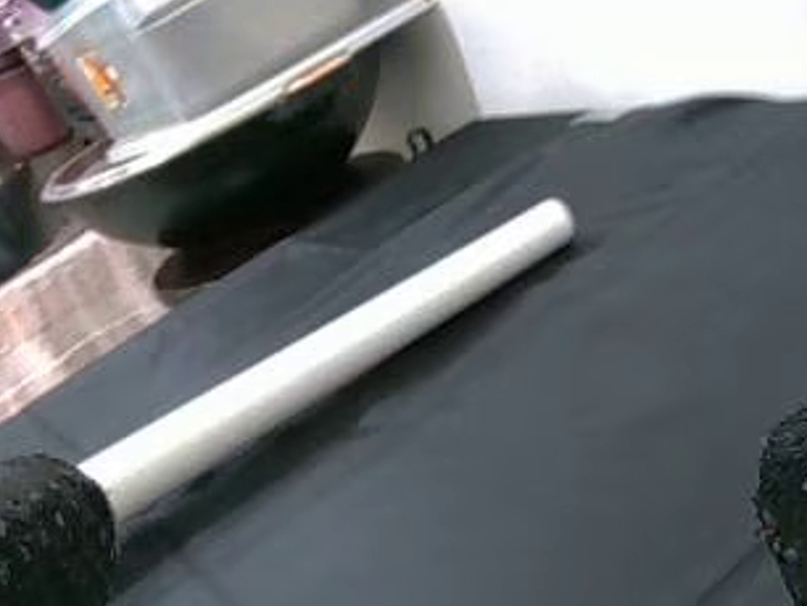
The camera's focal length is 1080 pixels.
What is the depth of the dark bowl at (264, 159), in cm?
103.6
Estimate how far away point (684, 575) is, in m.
0.347
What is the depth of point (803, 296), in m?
0.463
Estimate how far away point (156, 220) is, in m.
1.007
